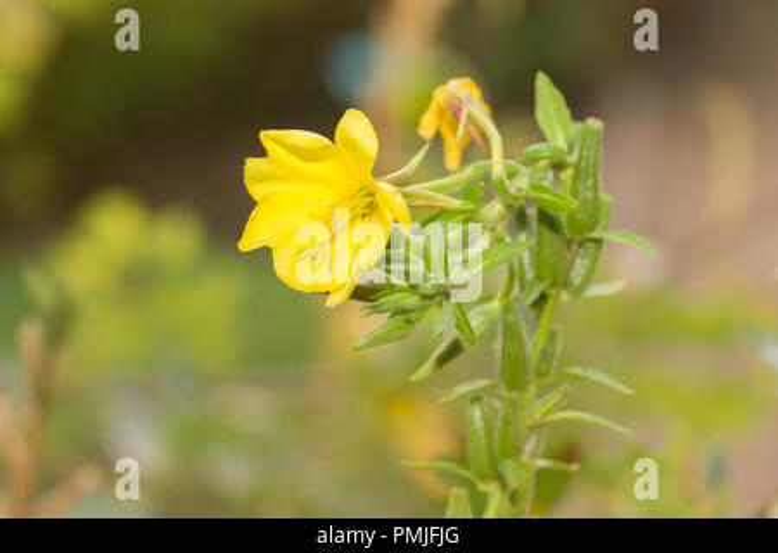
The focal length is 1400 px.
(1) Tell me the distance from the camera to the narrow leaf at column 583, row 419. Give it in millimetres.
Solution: 337 mm
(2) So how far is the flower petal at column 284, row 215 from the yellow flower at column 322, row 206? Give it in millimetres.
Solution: 10 mm
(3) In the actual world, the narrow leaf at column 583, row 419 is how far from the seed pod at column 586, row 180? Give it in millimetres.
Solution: 58 mm
